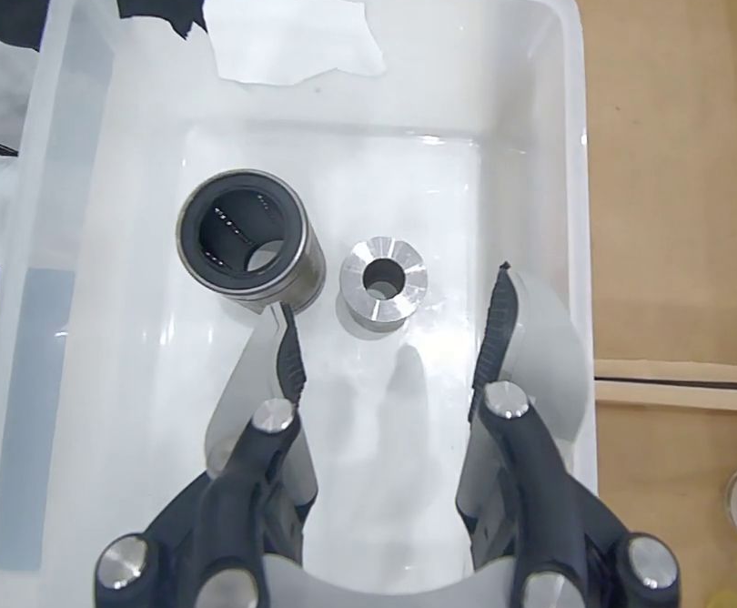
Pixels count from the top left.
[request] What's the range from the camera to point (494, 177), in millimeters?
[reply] 238
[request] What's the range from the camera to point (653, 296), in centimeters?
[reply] 23.2
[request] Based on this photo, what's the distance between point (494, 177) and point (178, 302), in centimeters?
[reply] 18.5
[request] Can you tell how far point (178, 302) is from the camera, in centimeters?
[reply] 24.2
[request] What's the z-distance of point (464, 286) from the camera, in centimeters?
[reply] 24.0
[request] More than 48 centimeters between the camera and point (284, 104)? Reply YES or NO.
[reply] NO
